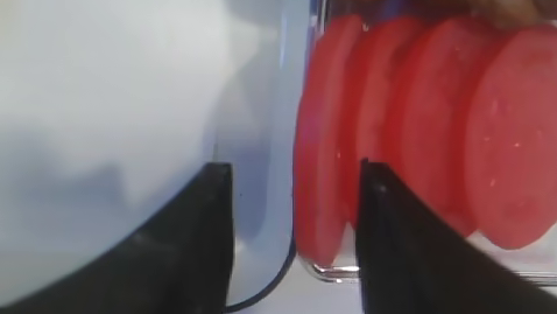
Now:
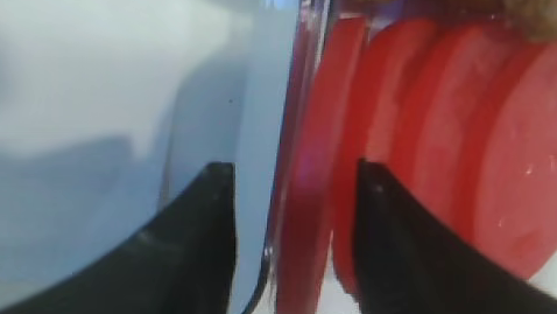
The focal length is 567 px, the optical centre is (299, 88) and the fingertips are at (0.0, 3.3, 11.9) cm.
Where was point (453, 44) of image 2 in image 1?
[430, 33]
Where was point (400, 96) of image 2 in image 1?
[389, 74]
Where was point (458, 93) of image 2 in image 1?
[440, 73]
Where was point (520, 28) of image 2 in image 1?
[484, 16]
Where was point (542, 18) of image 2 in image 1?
[496, 4]
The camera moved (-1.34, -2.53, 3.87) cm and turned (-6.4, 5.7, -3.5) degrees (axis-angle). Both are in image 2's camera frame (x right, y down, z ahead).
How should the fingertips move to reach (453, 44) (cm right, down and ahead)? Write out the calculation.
In image 1: (430, 33)
Lens distortion: small
Without the rotation = (430, 33) rotated by (6.4, -5.7, 3.5) degrees = (378, -24)
Shift in x = 378 − 453 = -75 px
Pixels from centre = 378 − 299 = 79 px
Depth = (focal length × move right − pixels from centre × move ahead) ÷ shift = (567 × (-1.34) − 79 × 3.87) ÷ (-75) = (-759.78 − 305.73) ÷ (-75) = -1065.51 ÷ (-75) = 14.2 cm
Right of the camera = (x − centre x) × depth ÷ focal length = (453 − 299) × 14.2 ÷ 567 = 3.9 cm
Down from the camera = (y − centre y) × depth ÷ focal length = (44 − 88) × 14.2 ÷ 567 = -1.1 cm
Offset = (right, down, depth) − fingertips = (3.9, -1.1, 14.2) − (0.0, 3.3, 11.9) = (3.9, -4.4, 2.3) cm
Between the fingers? no
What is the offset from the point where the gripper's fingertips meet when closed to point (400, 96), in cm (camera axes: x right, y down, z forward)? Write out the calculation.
In image 1: (389, 74)
Lens distortion: small
Without the rotation = (389, 74) rotated by (6.4, -5.7, 3.5) degrees = (335, 14)
Shift in y = 14 − 96 = -82 px
Pixels from centre = 14 − 88 = -74 px
Depth = (focal length × move down − pixels from centre × move ahead) ÷ shift = (567 × (-2.53) − (-74) × 3.87) ÷ (-82) = (-1434.51 − (-286.38)) ÷ (-82) = -1148.13 ÷ (-82) = 14.0 cm
Right of the camera = (x − centre x) × depth ÷ focal length = (400 − 299) × 14.0 ÷ 567 = 2.5 cm
Down from the camera = (y − centre y) × depth ÷ focal length = (96 − 88) × 14.0 ÷ 567 = 0.2 cm
Offset = (right, down, depth) − fingertips = (2.5, 0.2, 14.0) − (0.0, 3.3, 11.9) = (2.5, -3.1, 2.1) cm
Between the fingers? no
